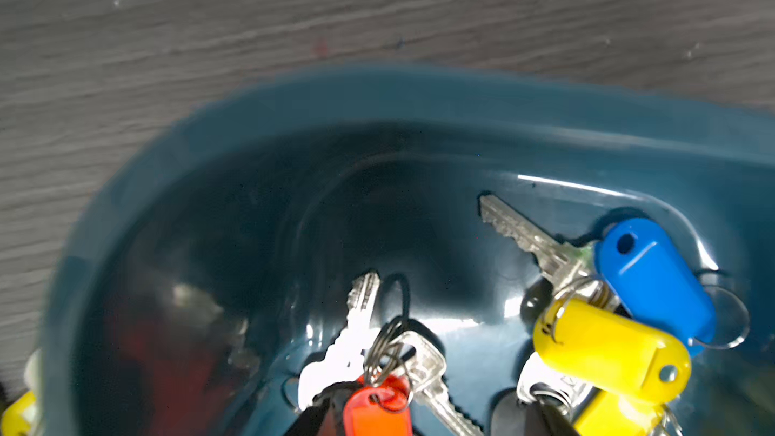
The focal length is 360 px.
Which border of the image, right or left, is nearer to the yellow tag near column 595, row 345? Right
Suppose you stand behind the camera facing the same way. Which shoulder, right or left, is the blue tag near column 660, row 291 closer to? Right
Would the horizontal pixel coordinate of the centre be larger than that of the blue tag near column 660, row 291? No
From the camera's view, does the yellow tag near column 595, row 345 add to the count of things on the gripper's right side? Yes
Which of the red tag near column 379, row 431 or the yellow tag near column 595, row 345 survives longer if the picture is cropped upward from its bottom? The yellow tag
